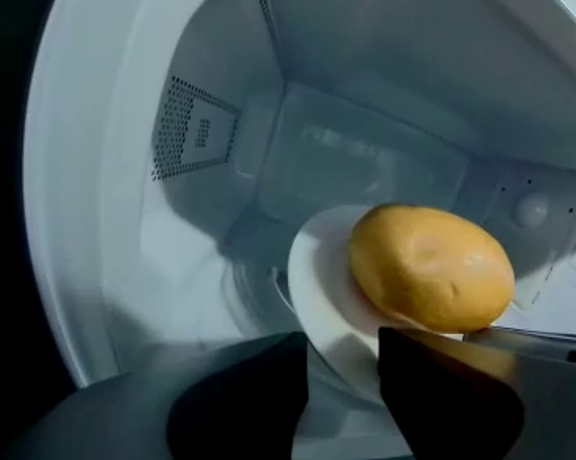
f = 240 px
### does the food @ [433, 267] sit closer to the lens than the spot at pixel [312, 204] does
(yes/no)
yes

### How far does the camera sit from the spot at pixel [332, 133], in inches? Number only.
10.0

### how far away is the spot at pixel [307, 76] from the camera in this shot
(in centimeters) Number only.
21.4

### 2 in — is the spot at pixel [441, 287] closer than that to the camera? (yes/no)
no

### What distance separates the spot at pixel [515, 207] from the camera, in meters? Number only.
0.174

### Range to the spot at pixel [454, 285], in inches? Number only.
3.4

